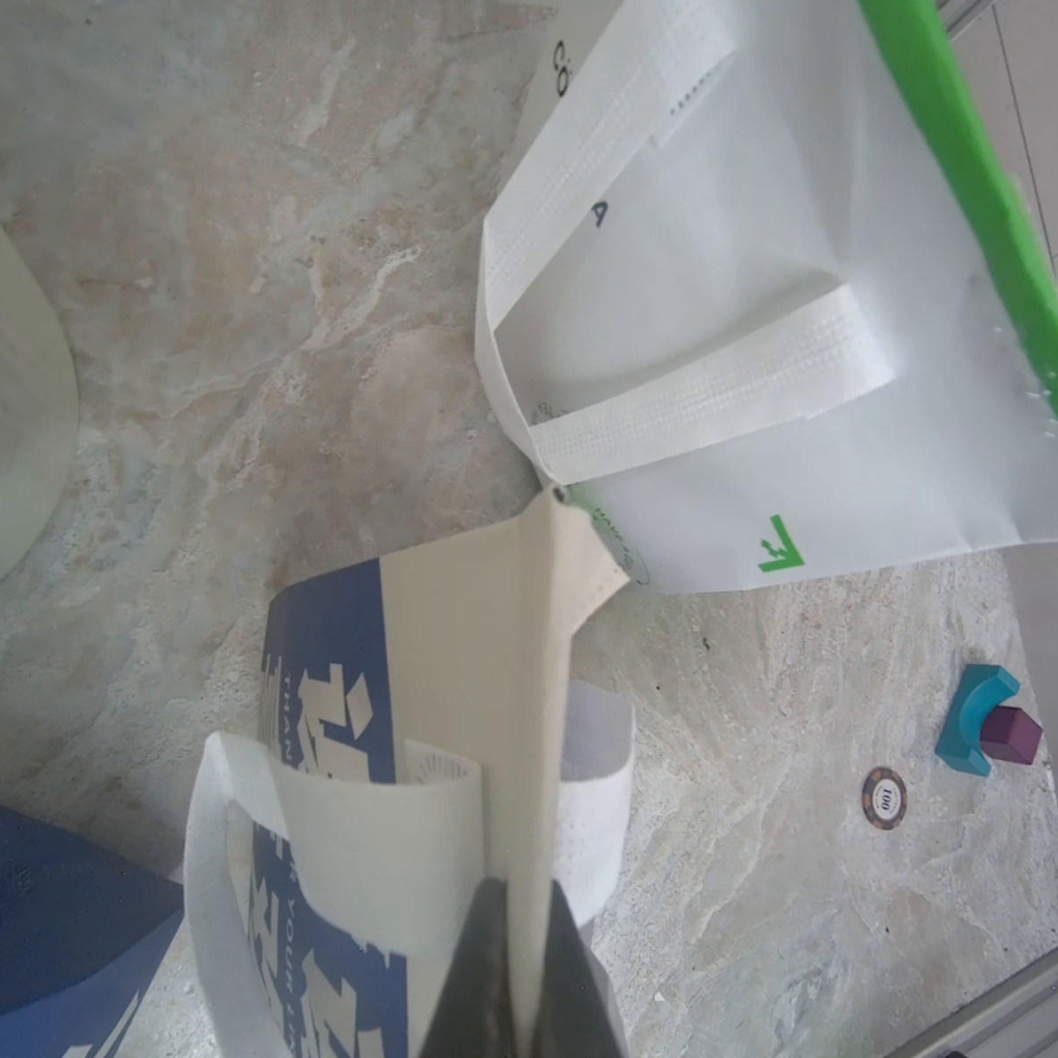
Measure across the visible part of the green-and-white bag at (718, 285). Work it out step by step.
Physical size ≈ 16.2 cm
Edge pixels: (477, 318), (1038, 242)
Size in the image = √((1038 - 477)² + (318 - 242)²) = 566 px
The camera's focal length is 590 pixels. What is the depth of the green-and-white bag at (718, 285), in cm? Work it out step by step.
Distance from the camera = focal length · physical size / size in the image = 590 · 16.2 / 566 = 16.9 cm
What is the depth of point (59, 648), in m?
0.279
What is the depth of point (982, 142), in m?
0.108
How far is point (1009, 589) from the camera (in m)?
0.528
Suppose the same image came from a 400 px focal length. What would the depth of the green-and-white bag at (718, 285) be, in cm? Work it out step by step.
Distance from the camera = focal length · physical size / size in the image = 400 · 16.2 / 566 = 11.4 cm
